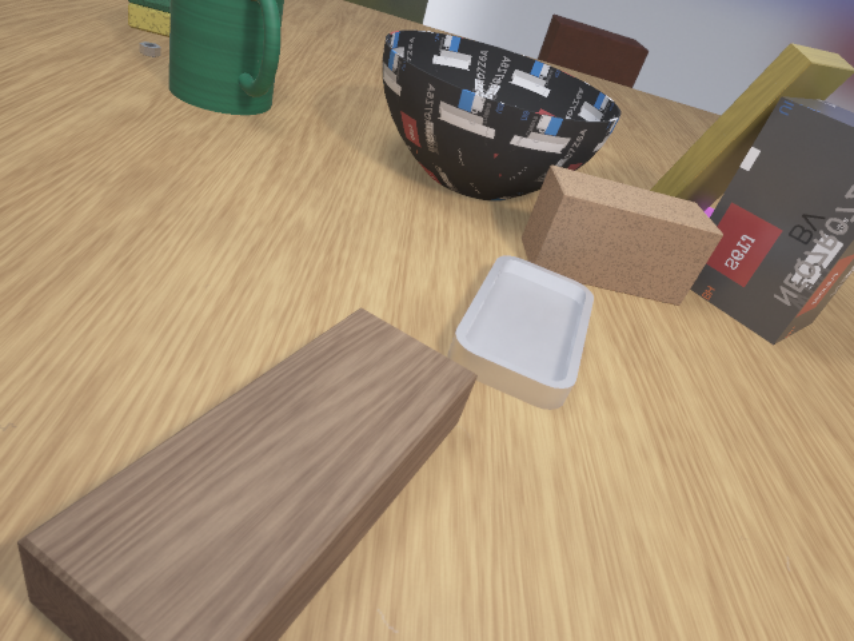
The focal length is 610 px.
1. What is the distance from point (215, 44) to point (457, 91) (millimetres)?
167
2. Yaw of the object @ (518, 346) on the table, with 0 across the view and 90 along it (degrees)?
71
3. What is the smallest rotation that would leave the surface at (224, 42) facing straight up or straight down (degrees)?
90
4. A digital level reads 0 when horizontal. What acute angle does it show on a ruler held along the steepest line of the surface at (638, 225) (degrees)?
90
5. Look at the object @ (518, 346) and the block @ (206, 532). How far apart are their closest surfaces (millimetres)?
28
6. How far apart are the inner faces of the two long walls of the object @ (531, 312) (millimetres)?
46
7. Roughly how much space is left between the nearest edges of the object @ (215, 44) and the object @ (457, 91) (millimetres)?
62
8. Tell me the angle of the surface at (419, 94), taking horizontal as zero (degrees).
80
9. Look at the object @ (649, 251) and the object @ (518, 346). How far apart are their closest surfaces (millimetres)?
13
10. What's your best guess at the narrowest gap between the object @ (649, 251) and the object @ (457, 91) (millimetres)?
7
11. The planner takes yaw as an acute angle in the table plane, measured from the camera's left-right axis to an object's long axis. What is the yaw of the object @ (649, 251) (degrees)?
1
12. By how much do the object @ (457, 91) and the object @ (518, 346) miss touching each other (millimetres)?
64
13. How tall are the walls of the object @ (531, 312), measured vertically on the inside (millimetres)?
8
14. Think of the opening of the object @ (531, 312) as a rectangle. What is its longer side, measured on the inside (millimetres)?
90
